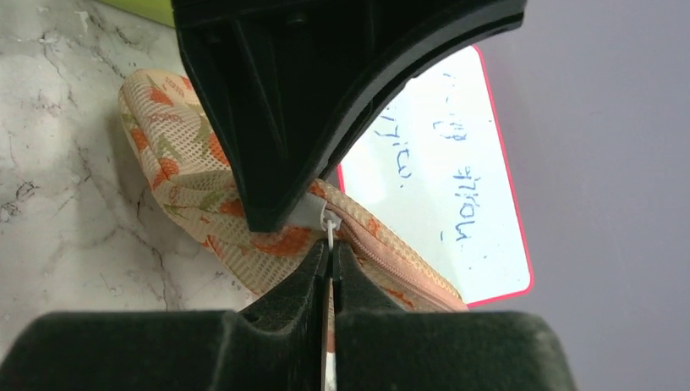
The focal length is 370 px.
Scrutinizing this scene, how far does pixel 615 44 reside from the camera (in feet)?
1.816

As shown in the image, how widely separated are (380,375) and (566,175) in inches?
26.70

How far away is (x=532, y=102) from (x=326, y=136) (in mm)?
617

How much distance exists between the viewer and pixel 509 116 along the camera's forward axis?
2.113 feet

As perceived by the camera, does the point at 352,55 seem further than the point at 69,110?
No

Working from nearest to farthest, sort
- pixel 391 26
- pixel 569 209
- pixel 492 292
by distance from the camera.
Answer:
pixel 391 26, pixel 492 292, pixel 569 209

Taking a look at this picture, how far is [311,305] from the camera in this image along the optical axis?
0.278 ft

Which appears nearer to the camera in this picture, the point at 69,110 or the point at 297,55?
the point at 297,55

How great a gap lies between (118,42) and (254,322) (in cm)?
32.6

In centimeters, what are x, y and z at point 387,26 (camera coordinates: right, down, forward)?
(1.1, -4.3, 9.5)

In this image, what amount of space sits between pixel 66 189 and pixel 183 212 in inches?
4.61

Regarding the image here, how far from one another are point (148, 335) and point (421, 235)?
0.478m

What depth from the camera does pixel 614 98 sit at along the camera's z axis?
55.8 cm

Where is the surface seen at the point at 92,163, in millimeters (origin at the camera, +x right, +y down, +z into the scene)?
(-183, -23, 265)

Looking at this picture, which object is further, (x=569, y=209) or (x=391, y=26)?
(x=569, y=209)

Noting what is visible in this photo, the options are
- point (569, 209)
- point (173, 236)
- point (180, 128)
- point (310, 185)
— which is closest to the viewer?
point (310, 185)

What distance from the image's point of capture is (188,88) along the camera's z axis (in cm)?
26.6

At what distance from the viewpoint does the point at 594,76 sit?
571mm

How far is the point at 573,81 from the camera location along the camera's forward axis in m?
0.587

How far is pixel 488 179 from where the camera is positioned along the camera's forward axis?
0.564 meters

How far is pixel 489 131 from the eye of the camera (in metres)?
0.589

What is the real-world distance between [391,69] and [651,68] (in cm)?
63.2

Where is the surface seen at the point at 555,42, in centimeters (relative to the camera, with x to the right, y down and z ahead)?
(34.7, -25.1, 59.8)
